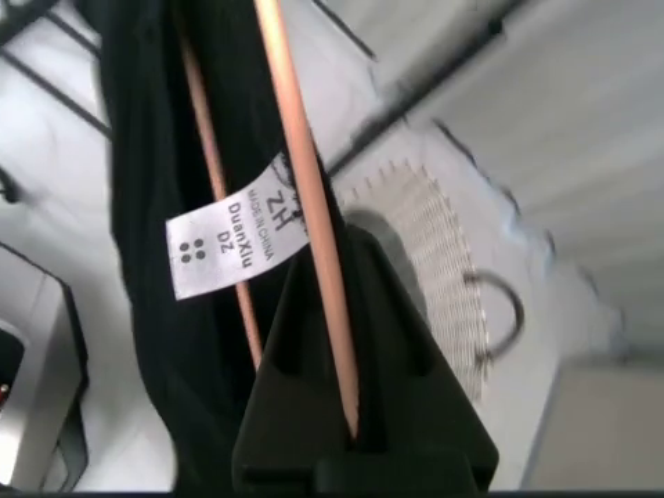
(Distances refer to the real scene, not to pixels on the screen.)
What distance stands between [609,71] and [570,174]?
328 mm

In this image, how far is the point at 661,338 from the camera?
1.522m

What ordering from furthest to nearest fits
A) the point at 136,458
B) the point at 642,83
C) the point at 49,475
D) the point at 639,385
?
the point at 639,385 > the point at 642,83 > the point at 136,458 > the point at 49,475

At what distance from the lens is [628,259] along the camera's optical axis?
142.9 cm

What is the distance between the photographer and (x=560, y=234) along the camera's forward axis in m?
1.493

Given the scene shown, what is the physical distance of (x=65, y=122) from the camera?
37.75 inches

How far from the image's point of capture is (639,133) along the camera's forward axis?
3.697 feet

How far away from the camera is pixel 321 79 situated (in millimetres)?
1303

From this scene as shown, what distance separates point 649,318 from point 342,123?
1.225 meters

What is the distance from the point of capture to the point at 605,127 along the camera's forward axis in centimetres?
116.0

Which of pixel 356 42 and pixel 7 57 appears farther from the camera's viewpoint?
pixel 356 42

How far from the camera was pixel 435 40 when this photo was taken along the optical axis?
117.6 centimetres

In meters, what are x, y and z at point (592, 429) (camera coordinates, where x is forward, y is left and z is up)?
(1.289, -0.725, -0.504)

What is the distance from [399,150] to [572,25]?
52.6 centimetres

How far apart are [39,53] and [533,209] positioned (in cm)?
144.6

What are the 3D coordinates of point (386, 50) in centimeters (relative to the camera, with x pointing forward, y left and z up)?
(131.8, -15.8, 58.3)

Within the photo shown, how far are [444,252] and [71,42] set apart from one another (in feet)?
3.192

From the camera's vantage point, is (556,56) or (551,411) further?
(551,411)

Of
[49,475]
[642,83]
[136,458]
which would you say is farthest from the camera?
[642,83]

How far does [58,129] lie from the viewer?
95.0 centimetres

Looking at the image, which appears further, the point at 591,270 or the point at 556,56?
the point at 591,270

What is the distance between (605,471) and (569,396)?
24.5cm

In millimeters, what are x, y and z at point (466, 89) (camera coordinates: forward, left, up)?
(1271, -373, 447)
